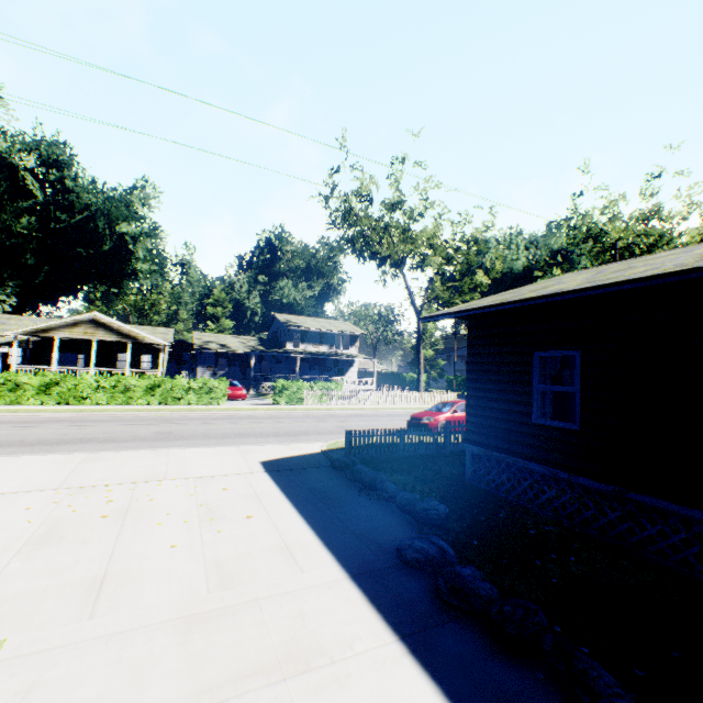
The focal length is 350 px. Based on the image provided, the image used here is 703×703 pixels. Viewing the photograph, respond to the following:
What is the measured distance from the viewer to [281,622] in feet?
13.3

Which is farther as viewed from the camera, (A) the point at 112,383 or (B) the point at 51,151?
(B) the point at 51,151

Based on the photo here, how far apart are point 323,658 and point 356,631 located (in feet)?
1.73

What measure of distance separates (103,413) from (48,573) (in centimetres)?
1627

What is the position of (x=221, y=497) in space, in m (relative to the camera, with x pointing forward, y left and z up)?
(7.79, 2.88, -3.22)

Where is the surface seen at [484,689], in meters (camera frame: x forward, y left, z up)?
(3.31, -1.26, -3.18)

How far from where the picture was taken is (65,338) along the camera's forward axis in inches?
1230

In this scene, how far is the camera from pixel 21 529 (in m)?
5.90

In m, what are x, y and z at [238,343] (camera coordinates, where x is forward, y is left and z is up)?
(43.44, 13.91, 1.02)

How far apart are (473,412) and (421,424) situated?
6873 millimetres

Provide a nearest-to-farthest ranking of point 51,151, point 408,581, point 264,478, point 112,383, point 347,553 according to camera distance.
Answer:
point 408,581, point 347,553, point 264,478, point 112,383, point 51,151

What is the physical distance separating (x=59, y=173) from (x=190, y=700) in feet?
225

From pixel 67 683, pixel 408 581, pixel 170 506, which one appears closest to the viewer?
pixel 67 683

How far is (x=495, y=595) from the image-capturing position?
14.1 ft

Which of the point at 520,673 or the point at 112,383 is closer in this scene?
the point at 520,673

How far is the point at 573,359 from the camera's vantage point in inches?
458

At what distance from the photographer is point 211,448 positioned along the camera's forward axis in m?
12.0

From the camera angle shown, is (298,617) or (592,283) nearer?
(298,617)

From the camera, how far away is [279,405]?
25.6m

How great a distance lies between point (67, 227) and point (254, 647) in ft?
234

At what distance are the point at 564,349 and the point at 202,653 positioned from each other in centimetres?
770

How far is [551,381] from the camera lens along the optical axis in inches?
438

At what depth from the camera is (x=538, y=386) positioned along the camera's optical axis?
7801mm
